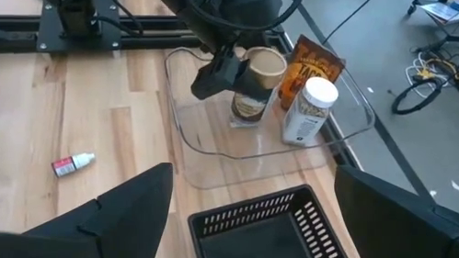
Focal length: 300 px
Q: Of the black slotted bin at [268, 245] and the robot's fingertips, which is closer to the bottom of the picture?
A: the black slotted bin at [268, 245]
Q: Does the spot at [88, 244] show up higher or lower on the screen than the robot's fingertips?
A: lower
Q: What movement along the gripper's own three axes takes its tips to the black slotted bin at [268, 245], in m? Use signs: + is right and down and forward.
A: (+0.033, +0.213, +0.194)
